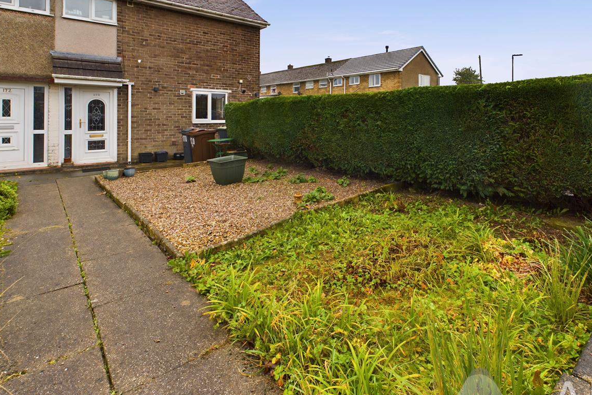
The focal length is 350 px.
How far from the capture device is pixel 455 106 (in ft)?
19.8

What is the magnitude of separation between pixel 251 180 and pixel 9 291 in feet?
18.3

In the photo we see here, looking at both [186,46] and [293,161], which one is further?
[186,46]

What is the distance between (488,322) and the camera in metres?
2.21

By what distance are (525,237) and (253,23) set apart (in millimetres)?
13662

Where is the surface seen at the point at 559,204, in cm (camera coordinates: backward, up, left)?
(-543, -11, -426)

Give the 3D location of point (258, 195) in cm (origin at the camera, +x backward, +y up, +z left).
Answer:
(-740, 6, 75)

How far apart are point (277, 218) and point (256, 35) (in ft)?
38.8

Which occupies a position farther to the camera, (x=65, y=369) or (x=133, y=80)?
(x=133, y=80)

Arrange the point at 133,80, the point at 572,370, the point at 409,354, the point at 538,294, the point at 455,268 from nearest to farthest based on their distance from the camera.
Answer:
the point at 572,370
the point at 409,354
the point at 538,294
the point at 455,268
the point at 133,80

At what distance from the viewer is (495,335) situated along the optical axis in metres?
2.01

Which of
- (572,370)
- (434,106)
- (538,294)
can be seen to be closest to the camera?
(572,370)

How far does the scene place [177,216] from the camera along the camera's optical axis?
600cm

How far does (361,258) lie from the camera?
404cm

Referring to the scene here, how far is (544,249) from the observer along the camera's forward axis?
382 cm

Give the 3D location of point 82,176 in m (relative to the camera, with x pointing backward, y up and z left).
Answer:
(-10.51, 0.62, 5.99)

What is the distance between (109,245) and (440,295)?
4331 millimetres

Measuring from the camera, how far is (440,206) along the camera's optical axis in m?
5.98

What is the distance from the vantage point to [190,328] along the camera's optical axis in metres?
3.04

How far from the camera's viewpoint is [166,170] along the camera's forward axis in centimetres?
1130

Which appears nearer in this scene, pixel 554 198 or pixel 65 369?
pixel 65 369

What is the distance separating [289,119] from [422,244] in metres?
6.18

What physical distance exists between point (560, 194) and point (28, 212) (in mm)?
8995
